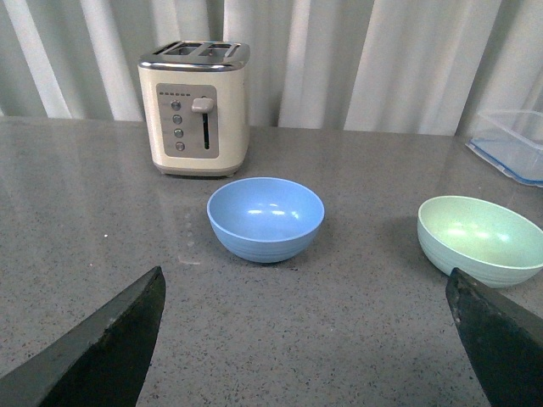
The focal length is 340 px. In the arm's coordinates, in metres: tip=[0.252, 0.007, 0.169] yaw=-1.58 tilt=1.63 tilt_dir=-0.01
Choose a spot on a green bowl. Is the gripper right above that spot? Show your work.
Green bowl: pixel (478, 239)
Going straight down, the gripper lands: below the image
Offset right in the image ≈ 0.250 m
Offset up in the image ≈ 0.271 m
Image right, in the arm's axes = (cos(yaw), sin(yaw)) = (cos(-1.58), sin(-1.58)) = (-0.009, -1.000)
Image up, in the arm's axes = (-sin(yaw), cos(yaw)) = (1.000, -0.009)
Move = offset right × image right + offset up × image up = 0.250 × (-0.009, -1.000) + 0.271 × (1.000, -0.009) = (0.269, -0.252) m
Goal = tip + move = (0.252, 0.007) + (0.269, -0.252) = (0.521, -0.245) m
Length of the move = √(0.269² + (-0.252)²) = 0.369 m
Lined up (within 0.02 m)? 0.369 ≥ 0.02, so no
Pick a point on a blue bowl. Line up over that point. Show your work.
Blue bowl: pixel (265, 219)
Going straight down, the gripper lands: below the image
Offset right in the image ≈ -0.012 m
Offset up in the image ≈ 0.309 m
Image right, in the arm's axes = (cos(yaw), sin(yaw)) = (cos(-1.58), sin(-1.58)) = (-0.009, -1.000)
Image up, in the arm's axes = (-sin(yaw), cos(yaw)) = (1.000, -0.009)
Move = offset right × image right + offset up × image up = -0.012 × (-0.009, -1.000) + 0.309 × (1.000, -0.009) = (0.309, 0.009) m
Goal = tip + move = (0.252, 0.007) + (0.309, 0.009) = (0.561, 0.016) m
Length of the move = √(0.309² + 0.009²) = 0.309 m
Already lined up (within 0.02 m)? 0.309 ≥ 0.02, so no
